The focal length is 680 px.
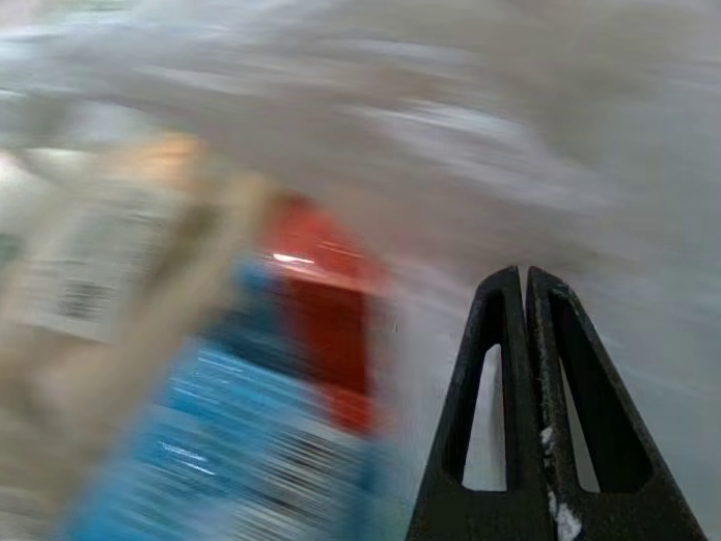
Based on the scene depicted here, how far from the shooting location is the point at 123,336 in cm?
24.2

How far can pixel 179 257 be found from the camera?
0.834ft

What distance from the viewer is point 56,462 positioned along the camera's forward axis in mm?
229

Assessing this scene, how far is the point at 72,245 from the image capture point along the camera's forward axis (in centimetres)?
26.4

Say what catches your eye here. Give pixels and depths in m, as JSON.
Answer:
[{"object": "label", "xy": [102, 275], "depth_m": 0.254}]

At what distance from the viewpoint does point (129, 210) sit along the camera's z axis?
26.8 cm

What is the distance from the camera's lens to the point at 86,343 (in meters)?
0.242

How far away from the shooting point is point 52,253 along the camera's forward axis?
26.3 centimetres
